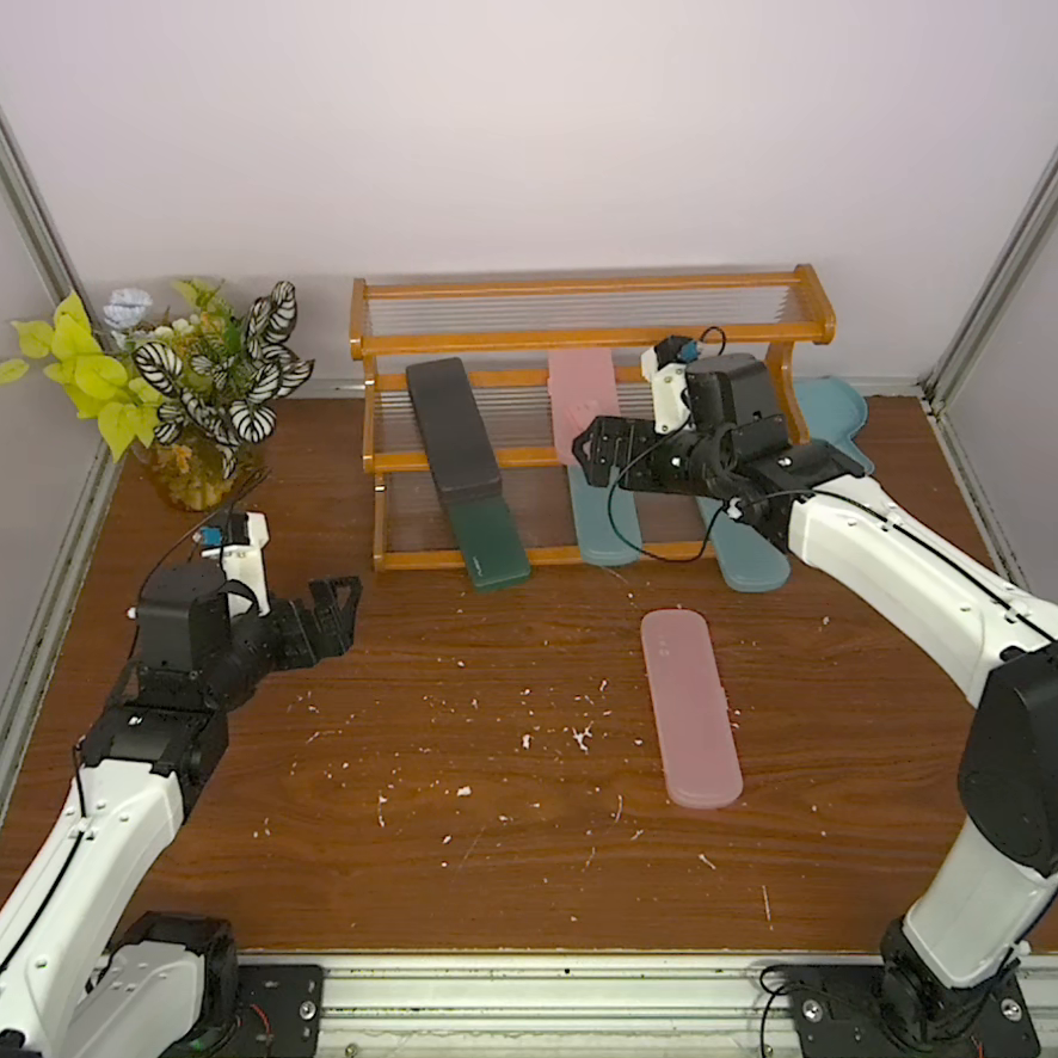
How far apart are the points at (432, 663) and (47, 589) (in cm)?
51.6
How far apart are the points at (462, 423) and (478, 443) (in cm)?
3.3
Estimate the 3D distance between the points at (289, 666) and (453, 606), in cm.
29.6
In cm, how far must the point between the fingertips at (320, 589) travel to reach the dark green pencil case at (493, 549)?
25.9
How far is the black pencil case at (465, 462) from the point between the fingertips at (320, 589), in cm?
21.2
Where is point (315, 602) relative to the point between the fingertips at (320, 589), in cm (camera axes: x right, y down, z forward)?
1.2, -0.2, -9.0
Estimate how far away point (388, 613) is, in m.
1.015
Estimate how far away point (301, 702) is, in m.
0.941
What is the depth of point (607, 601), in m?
1.023
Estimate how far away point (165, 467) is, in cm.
104.6
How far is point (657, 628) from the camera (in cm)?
97.8
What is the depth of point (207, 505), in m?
1.107
